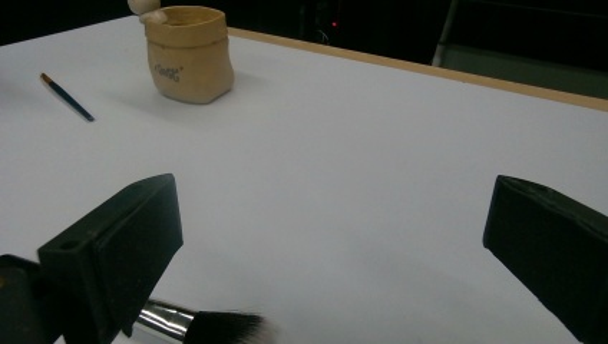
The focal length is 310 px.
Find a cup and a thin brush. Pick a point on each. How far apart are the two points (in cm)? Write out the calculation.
Cup: at (190, 55), depth ~ 28.5 cm
Thin brush: at (66, 98), depth ~ 32.2 cm
Difference across the image ~ 14.5 cm
Depth difference = 32.2 - 28.5 = 3.7 cm
Distance = sqrt(difference across the image**2 + depth difference**2) = sqrt(14.5**2 + 3.7**2) = 15.0 cm
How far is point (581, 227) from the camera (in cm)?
6.5
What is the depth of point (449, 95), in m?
0.344
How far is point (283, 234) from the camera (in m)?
0.191
